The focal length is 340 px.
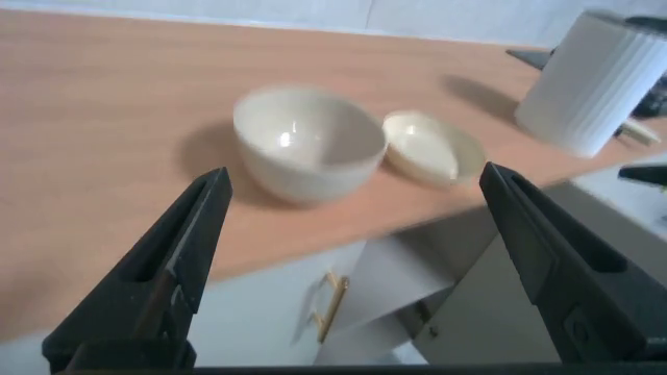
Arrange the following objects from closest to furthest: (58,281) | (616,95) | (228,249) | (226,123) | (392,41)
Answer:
(58,281) → (228,249) → (226,123) → (616,95) → (392,41)

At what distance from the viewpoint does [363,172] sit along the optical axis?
28.4 cm

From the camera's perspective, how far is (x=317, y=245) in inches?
11.44

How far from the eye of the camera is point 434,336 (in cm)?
87.6

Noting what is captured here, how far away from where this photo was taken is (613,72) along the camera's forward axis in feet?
1.650

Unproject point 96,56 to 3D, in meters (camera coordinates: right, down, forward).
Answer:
(-0.327, -0.185, 0.466)

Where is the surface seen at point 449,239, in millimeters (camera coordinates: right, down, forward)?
(271, 112, 783)

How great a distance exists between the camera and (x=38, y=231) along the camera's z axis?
0.229 m

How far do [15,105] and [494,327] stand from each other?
0.864m

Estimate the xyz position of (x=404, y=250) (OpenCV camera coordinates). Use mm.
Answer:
(177, 146, 826)

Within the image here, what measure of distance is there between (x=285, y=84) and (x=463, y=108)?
33.6 cm

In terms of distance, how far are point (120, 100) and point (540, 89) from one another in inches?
25.12

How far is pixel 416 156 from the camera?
44.6cm

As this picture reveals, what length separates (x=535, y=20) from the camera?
1203 mm

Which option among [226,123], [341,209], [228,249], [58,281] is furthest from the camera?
[226,123]

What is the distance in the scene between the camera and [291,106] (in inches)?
14.49

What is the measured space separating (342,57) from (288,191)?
496 mm

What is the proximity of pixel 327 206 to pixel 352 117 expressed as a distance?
0.365 ft

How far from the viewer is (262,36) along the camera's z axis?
2.273 feet

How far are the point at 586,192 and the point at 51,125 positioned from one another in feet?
2.333

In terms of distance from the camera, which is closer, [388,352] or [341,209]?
[341,209]

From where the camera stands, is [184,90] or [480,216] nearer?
[184,90]

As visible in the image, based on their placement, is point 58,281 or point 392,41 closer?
point 58,281
